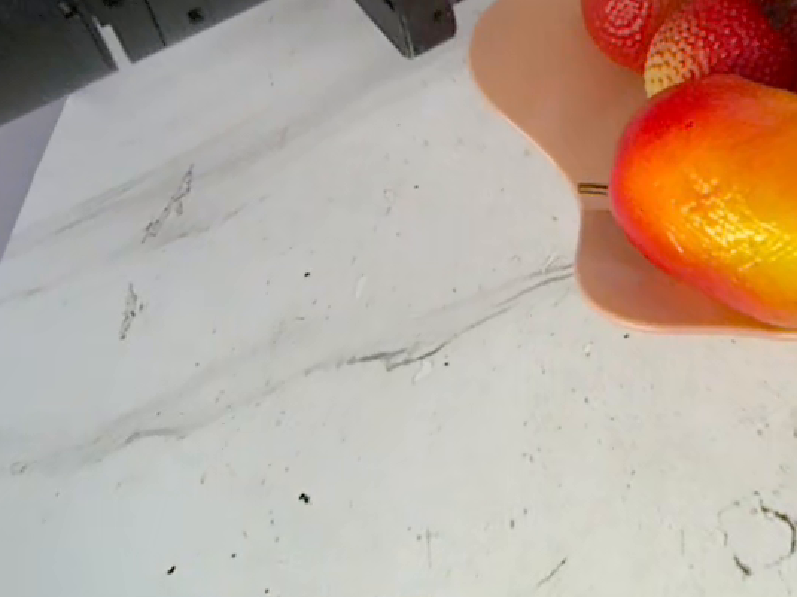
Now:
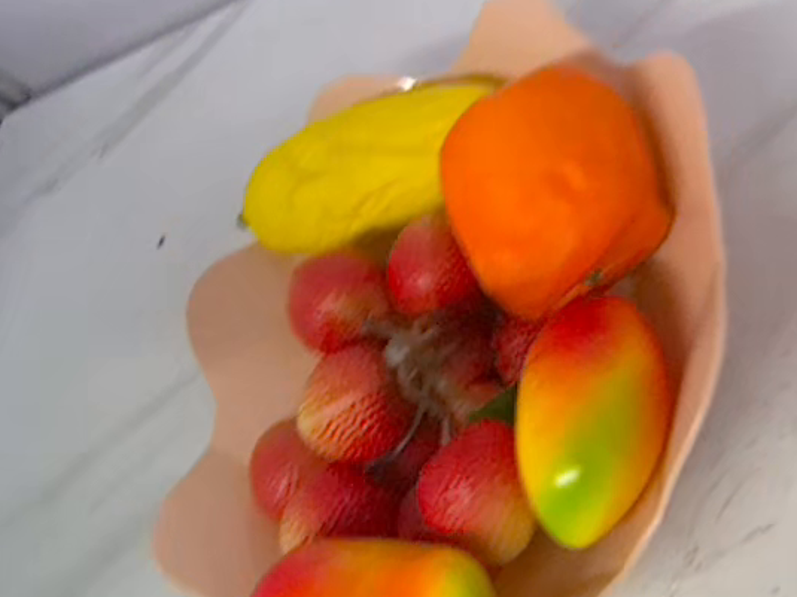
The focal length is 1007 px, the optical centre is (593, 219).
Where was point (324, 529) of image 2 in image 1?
[717, 68]
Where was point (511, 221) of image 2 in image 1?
out of view
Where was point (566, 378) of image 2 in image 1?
out of view
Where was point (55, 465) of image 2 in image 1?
out of view
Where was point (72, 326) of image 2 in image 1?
out of view
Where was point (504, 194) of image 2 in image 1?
out of view
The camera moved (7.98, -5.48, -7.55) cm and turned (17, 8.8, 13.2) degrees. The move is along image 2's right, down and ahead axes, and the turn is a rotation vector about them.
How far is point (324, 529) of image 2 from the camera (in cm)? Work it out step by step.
In image 1: (717, 68)
Lens distortion: small, but non-square pixels can throw off triangulation
Estimated depth ≈ 33.0 cm
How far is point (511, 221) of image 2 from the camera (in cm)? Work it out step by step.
In image 1: out of view, so can't triangulate
Estimated depth ≈ 31.0 cm
